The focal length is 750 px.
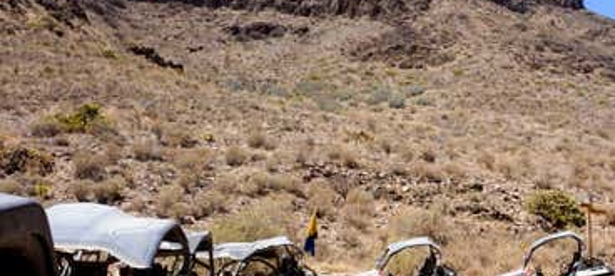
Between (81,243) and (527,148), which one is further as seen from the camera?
(527,148)

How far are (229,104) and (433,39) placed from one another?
31543mm

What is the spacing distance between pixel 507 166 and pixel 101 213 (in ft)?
74.9

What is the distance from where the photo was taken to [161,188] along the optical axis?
20782mm

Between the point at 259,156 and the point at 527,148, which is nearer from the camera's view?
the point at 259,156

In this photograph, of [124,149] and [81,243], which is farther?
[124,149]

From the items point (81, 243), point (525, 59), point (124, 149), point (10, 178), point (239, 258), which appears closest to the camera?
point (81, 243)

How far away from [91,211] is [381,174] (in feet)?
61.4

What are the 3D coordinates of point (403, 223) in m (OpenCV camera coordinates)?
(2.57, 2.28, 20.03)

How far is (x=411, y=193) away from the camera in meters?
23.2

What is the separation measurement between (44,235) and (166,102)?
98.8 ft

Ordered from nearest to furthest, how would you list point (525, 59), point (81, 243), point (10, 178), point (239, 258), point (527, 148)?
1. point (81, 243)
2. point (239, 258)
3. point (10, 178)
4. point (527, 148)
5. point (525, 59)

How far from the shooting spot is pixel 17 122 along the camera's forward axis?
24.6 metres

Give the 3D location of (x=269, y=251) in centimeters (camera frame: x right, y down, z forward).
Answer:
(-55, 165, 1082)

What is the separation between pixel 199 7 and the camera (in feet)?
245

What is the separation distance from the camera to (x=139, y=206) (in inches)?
764

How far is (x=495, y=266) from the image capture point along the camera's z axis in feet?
58.6

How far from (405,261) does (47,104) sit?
16.4 metres

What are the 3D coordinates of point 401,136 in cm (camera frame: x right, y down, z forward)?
(401, -7, 3181)

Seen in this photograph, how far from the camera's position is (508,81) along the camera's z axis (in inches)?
1995

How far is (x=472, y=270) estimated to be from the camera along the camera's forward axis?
1764 cm

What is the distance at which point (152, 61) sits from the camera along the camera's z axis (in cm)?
4540

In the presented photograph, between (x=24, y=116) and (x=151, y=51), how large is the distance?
2196 cm
